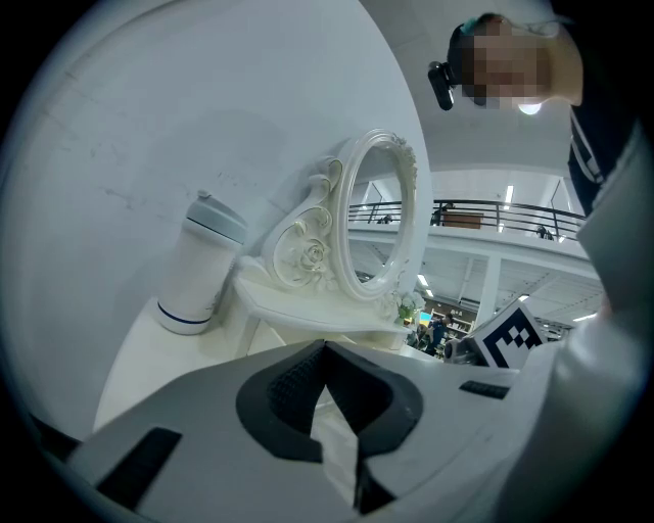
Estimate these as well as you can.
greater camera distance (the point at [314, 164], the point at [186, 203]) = point at [314, 164]
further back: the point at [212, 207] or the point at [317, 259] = point at [317, 259]
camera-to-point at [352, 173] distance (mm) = 360
